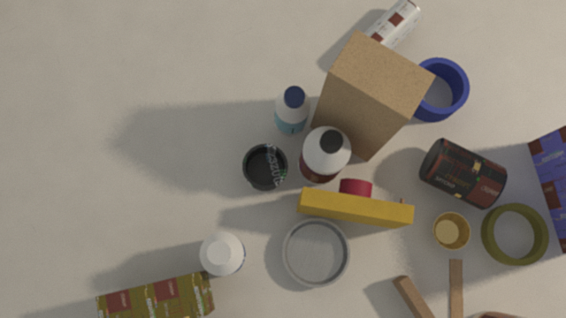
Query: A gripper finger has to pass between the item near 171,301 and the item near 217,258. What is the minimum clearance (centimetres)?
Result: 0.8 centimetres
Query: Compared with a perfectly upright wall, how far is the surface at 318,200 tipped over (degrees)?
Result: 90 deg
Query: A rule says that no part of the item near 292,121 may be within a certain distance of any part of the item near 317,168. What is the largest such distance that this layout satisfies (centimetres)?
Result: 2.7 centimetres
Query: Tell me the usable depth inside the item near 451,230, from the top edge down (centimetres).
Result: 2.0 centimetres
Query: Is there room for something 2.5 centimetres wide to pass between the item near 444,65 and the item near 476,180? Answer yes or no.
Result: yes
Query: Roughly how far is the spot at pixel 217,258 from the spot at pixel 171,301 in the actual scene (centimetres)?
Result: 9.3 centimetres
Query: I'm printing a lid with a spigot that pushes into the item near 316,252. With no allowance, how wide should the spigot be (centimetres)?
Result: 9.5 centimetres
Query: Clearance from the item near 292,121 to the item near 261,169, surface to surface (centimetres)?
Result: 3.2 centimetres
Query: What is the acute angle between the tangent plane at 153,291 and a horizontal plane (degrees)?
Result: 0 deg
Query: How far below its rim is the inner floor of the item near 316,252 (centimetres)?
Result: 1.6 centimetres
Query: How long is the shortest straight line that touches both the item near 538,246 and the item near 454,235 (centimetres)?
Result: 2.5 centimetres
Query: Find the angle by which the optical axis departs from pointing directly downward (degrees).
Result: 13 deg
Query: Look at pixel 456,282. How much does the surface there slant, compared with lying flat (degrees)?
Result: 0 deg
